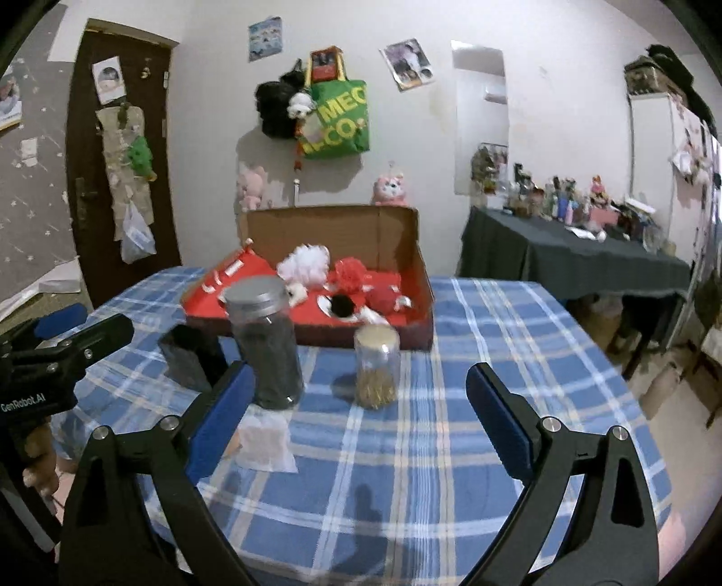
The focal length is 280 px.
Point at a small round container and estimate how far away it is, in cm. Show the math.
Pixel: (377, 345)
Endpoints: (356, 367), (400, 365)
Span in pixels = sqrt((400 - 356)**2 + (367 - 365)**2) = 44 px
Physical span ~ 4.0 cm
Depth = focal length * physical span / span in pixels = 280 * 4.0 / 44 = 25.5 cm
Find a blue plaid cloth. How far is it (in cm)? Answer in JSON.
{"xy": [400, 493], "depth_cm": 17.2}
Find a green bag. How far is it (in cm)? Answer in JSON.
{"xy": [339, 121], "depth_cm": 105.8}
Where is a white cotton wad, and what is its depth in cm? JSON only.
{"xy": [307, 265], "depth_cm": 47.0}
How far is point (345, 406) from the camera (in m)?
0.26
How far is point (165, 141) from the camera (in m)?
1.29
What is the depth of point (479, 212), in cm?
120.3
